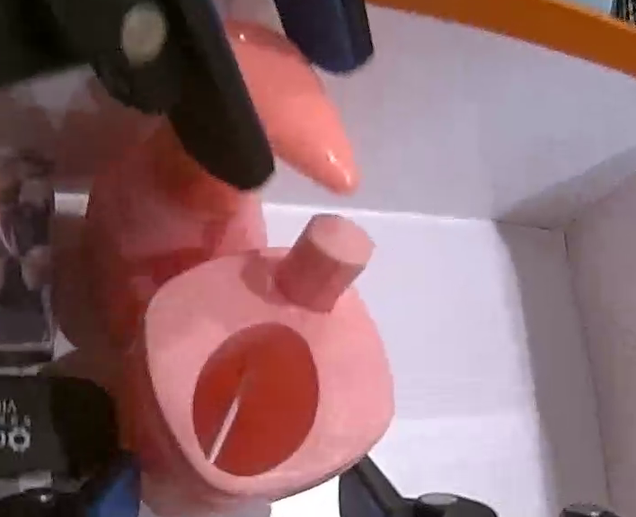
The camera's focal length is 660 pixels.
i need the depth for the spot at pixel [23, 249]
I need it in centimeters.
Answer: 15.8 centimeters
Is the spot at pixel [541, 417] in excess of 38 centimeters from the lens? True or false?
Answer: False
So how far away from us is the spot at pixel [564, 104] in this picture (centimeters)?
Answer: 18.8 centimeters
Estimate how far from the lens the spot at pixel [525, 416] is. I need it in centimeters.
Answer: 21.6 centimeters
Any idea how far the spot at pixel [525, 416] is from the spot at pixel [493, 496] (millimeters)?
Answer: 31 millimeters
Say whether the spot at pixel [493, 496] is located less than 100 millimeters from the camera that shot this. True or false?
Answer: False
